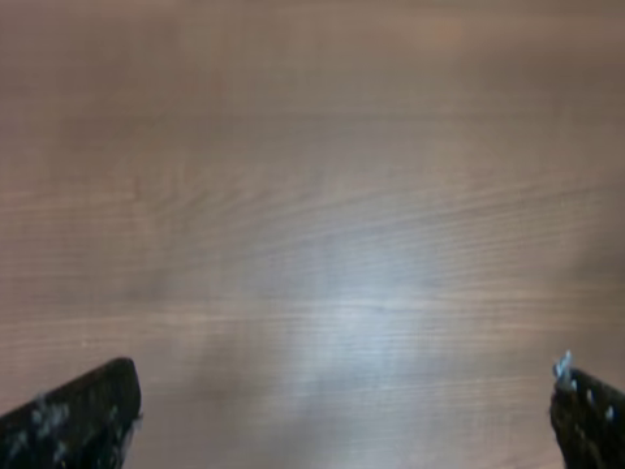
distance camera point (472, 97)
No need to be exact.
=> 50 cm
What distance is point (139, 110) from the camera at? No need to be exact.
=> 47 cm
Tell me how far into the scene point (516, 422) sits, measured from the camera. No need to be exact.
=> 39 cm
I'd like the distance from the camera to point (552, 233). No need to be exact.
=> 45 cm
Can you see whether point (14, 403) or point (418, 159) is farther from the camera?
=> point (418, 159)
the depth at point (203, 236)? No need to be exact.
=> 43 cm
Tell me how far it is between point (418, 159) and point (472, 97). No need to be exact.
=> 12 cm
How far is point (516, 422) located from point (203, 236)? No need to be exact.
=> 35 cm
